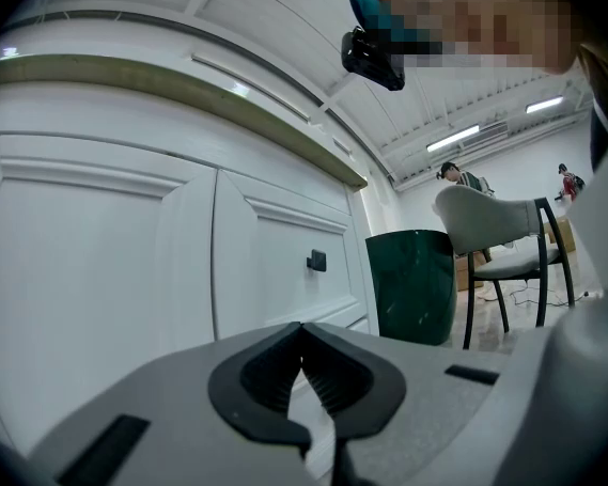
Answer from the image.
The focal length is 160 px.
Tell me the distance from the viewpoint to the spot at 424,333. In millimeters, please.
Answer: approx. 672 mm
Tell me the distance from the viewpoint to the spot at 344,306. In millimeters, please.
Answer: approx. 264 mm
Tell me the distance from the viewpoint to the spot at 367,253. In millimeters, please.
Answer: approx. 380 mm
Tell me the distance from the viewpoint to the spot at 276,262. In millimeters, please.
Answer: approx. 196 mm
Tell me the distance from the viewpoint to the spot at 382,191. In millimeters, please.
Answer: approx. 3264 mm
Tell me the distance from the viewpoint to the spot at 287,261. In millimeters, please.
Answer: approx. 209 mm
